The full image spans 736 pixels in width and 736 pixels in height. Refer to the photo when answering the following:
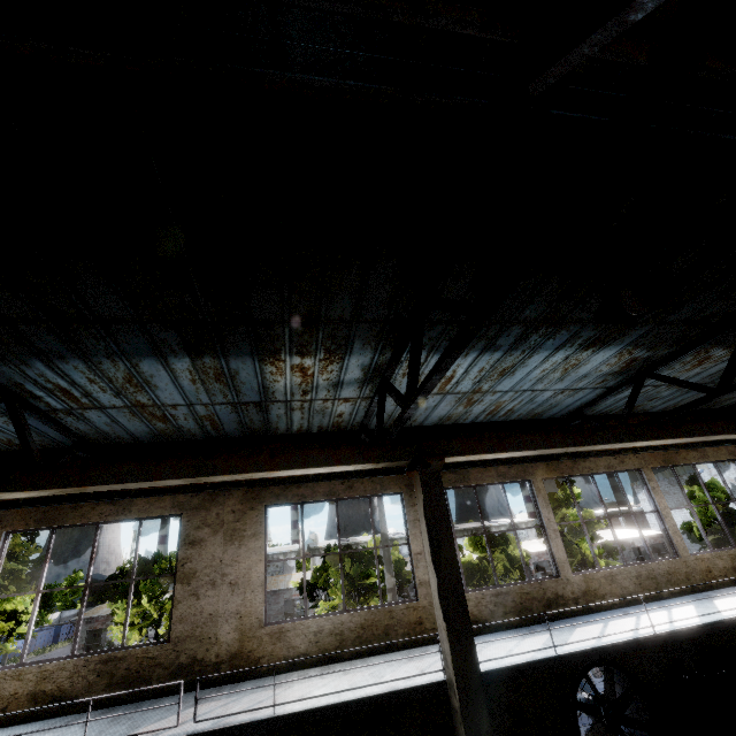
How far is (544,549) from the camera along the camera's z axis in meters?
31.8

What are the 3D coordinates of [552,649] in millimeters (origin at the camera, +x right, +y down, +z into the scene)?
(3689, 5620, 7355)

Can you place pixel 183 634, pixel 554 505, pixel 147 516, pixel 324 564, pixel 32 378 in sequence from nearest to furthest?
pixel 32 378 < pixel 183 634 < pixel 147 516 < pixel 324 564 < pixel 554 505

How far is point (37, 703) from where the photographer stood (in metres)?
7.22

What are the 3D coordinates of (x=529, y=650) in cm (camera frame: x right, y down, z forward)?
(328, 573, 747)

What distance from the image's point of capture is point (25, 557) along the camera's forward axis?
73.2ft

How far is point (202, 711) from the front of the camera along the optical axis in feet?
21.4

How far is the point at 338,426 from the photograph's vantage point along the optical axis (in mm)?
10500

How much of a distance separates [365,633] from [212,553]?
4.10m

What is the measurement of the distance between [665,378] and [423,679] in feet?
28.0

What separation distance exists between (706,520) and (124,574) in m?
43.0

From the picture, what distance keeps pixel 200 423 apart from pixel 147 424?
1160 mm

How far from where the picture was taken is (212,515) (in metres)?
9.24

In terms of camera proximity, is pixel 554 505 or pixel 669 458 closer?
pixel 669 458

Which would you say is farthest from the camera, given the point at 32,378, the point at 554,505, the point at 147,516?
the point at 554,505

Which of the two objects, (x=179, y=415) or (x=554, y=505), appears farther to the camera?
(x=554, y=505)

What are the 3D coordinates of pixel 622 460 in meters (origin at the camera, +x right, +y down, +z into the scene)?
(8.37, 3.04, 12.09)

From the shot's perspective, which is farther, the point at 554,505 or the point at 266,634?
the point at 554,505

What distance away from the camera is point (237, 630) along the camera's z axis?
8.28m

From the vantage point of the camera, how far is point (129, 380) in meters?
6.86

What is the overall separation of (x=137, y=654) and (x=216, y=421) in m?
5.07

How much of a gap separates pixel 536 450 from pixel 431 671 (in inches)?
191

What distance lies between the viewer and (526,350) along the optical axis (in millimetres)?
7770
